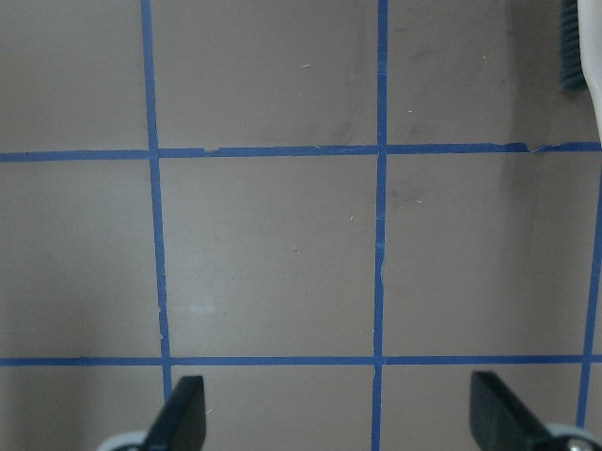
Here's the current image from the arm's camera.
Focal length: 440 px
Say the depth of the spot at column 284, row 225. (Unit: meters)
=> 0.481 m
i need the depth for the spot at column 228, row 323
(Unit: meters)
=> 0.500 m
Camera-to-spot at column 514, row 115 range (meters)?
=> 0.457 m
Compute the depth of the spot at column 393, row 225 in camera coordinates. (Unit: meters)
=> 0.478 m
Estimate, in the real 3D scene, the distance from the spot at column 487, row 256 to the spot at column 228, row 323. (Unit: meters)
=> 0.300 m
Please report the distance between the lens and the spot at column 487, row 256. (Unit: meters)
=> 0.481 m
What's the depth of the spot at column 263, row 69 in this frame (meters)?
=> 0.455 m
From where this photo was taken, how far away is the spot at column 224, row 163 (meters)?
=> 0.471 m
